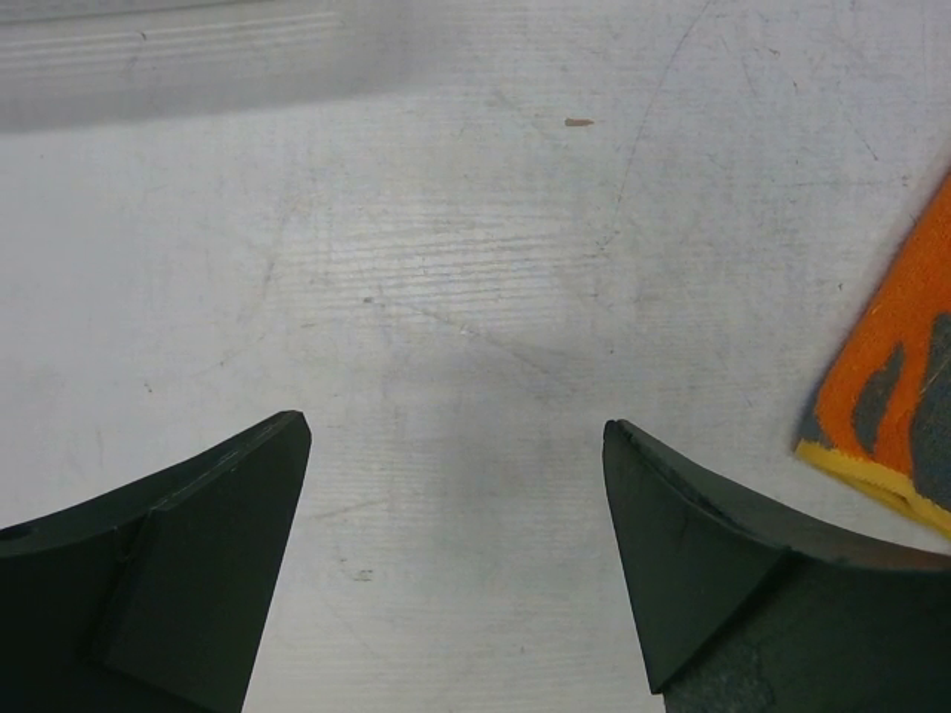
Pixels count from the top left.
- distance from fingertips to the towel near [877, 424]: 203 millimeters
